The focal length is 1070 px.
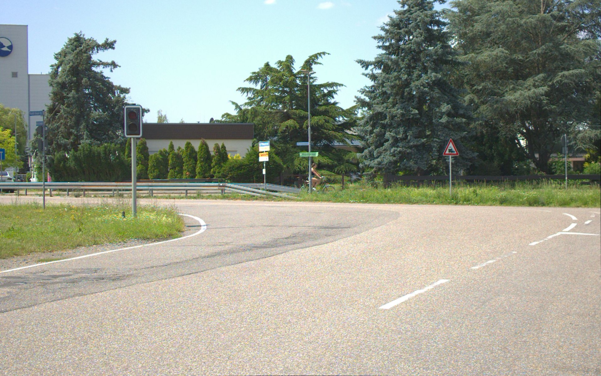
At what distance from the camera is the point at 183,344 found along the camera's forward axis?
29.1 feet

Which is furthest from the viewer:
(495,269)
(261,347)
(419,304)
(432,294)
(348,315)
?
(495,269)

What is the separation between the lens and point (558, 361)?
843cm

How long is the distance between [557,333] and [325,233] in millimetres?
12891

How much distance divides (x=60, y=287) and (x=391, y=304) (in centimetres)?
403

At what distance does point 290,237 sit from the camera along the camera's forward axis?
21605 mm

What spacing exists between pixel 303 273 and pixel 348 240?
6.16 meters

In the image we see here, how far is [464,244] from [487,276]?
16.3 feet

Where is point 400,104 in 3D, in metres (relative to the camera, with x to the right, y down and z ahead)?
(6.21, -4.82, 65.14)

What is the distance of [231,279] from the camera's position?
13.8 meters

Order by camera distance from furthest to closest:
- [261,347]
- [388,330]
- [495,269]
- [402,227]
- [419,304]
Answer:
[402,227] > [495,269] > [419,304] > [388,330] > [261,347]

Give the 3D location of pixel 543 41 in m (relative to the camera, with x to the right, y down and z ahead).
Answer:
(15.84, -9.14, 69.25)

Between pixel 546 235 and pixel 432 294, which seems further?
pixel 546 235

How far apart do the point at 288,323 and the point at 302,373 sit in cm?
240

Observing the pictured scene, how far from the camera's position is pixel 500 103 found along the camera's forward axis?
229 feet

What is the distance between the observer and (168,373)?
7694 mm

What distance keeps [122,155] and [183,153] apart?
12.2ft

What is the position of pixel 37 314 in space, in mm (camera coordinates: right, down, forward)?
(-2550, 1261, 10489)

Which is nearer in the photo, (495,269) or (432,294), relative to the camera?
(432,294)

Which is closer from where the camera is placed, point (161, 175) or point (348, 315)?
point (348, 315)

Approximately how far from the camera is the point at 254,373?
780 cm

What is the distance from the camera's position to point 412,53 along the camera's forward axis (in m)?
65.8

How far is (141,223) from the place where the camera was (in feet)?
74.1
